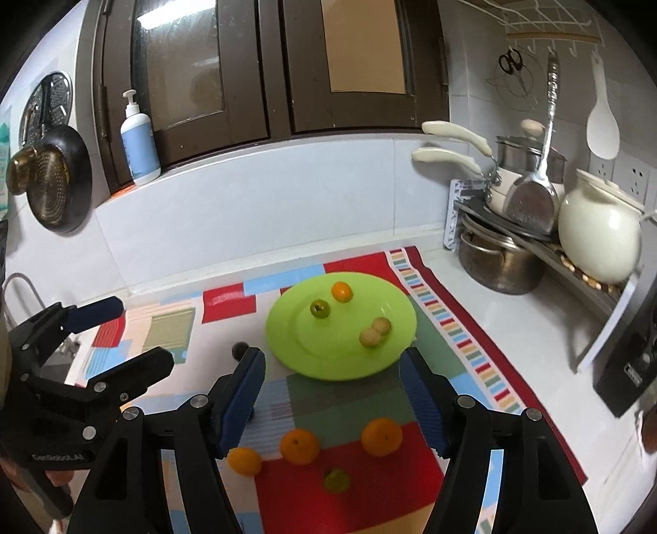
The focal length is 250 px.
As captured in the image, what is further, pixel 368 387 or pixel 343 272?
pixel 343 272

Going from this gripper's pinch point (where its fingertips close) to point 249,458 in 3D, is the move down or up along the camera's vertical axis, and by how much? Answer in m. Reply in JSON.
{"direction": "down", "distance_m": 0.137}

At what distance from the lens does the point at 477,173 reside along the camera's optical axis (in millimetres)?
371

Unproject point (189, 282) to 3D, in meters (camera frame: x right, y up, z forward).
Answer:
(-0.279, -0.001, 0.439)

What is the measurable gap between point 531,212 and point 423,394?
38.3 centimetres

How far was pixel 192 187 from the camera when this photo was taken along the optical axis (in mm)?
359

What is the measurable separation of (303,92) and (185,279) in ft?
1.393

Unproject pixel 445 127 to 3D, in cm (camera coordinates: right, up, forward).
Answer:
(18.6, 25.5, 33.0)

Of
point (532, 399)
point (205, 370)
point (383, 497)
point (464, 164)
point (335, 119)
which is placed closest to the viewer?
point (383, 497)

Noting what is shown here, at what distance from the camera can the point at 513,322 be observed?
0.338 meters

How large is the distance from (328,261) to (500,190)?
35.1 cm

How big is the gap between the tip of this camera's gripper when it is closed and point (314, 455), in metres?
0.152

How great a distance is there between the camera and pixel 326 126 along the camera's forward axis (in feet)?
1.363

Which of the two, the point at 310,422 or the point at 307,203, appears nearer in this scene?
the point at 310,422

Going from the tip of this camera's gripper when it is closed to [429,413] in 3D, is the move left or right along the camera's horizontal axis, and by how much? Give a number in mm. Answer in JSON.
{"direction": "right", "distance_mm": 33}

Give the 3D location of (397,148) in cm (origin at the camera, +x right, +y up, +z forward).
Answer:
(11.9, 24.6, 40.7)

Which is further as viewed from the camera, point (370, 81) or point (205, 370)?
point (370, 81)

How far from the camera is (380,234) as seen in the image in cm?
50.2

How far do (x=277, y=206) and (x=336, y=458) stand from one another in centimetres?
38.8

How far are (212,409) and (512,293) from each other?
1.614 feet

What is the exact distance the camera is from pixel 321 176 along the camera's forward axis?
41.0 centimetres

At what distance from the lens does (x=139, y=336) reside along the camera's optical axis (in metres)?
0.375

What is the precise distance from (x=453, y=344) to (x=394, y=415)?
13.9 centimetres

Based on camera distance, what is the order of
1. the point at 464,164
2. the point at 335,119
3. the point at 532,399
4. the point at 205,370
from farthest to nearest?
the point at 335,119, the point at 464,164, the point at 205,370, the point at 532,399

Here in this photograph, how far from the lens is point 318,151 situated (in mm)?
384

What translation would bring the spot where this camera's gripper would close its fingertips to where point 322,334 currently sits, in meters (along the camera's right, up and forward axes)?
(-0.016, -0.040, 0.231)

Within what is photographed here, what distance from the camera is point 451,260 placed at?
502 millimetres
